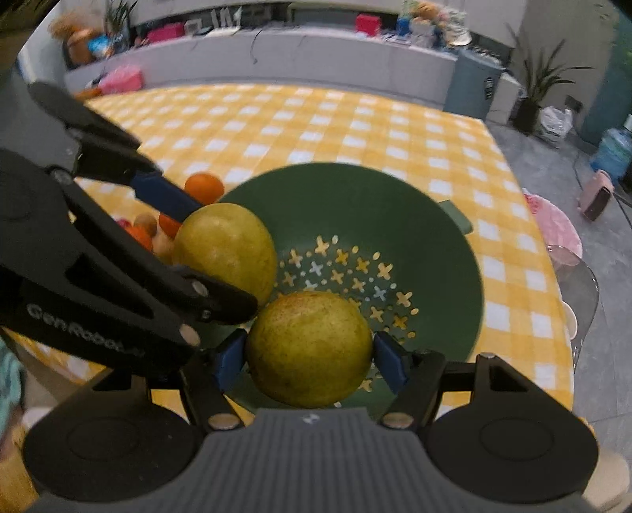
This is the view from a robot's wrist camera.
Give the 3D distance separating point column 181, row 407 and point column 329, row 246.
0.191 metres.
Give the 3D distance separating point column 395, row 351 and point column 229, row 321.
0.066 metres.
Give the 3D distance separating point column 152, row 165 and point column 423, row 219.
0.190 metres.
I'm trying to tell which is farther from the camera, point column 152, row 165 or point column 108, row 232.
Point column 152, row 165.
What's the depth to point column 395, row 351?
0.105 metres.
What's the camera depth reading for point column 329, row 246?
0.276 metres.
